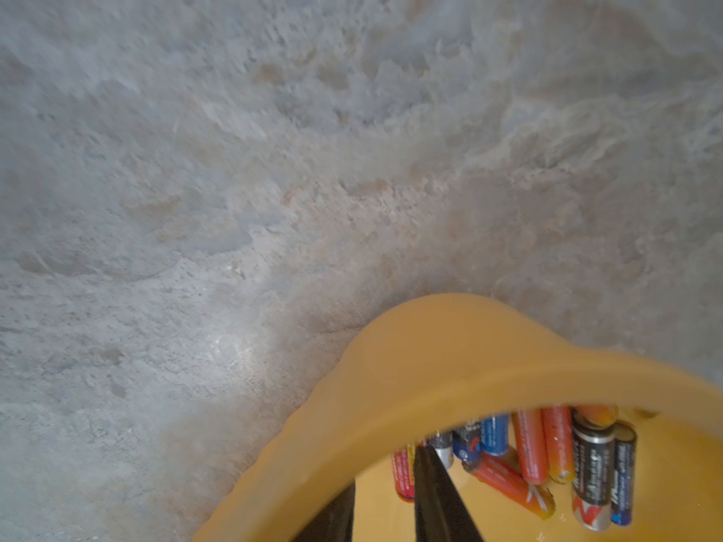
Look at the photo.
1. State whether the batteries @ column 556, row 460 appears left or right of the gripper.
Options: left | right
right
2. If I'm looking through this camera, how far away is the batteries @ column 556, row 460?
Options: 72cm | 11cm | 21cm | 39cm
11cm
